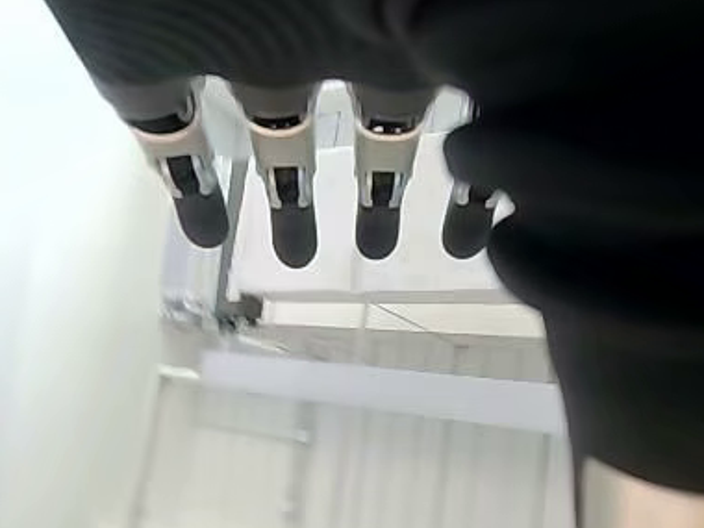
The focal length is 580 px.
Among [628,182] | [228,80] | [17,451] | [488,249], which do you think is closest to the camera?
[628,182]

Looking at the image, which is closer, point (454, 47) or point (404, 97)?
point (454, 47)

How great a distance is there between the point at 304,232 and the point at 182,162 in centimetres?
7.4

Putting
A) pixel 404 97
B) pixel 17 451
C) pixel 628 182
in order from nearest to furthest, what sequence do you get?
pixel 628 182 → pixel 404 97 → pixel 17 451

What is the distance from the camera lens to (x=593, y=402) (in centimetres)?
6.6

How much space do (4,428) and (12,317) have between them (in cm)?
31.2

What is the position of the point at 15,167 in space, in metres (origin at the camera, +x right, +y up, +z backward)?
(-0.951, 0.261, -1.770)

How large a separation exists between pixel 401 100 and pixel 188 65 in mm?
50

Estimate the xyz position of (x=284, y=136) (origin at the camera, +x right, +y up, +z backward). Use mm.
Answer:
(-16, 31, -152)

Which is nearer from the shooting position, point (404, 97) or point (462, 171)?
point (462, 171)

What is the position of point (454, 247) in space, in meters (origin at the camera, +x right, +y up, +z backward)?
(0.029, 0.005, -0.165)

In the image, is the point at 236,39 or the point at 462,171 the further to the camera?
the point at 236,39

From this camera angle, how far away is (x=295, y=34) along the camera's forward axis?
86 mm

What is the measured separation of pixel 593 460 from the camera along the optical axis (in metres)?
0.070

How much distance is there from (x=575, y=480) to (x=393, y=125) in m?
0.095

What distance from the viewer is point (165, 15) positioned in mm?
80

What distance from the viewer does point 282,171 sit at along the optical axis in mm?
169

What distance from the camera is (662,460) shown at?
2.45 inches

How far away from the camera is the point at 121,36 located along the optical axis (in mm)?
83

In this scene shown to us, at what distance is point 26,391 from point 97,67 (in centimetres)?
185.3

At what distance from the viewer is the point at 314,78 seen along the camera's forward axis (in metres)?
0.106

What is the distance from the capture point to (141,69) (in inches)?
3.57

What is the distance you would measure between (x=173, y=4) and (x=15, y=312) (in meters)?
1.869
